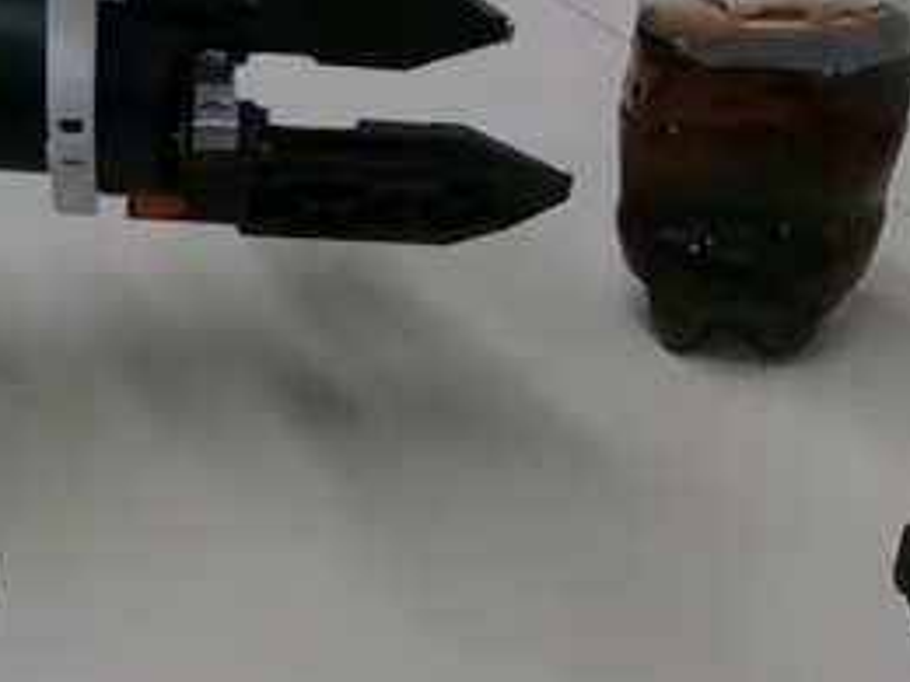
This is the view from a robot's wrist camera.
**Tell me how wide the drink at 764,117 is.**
6.3 centimetres

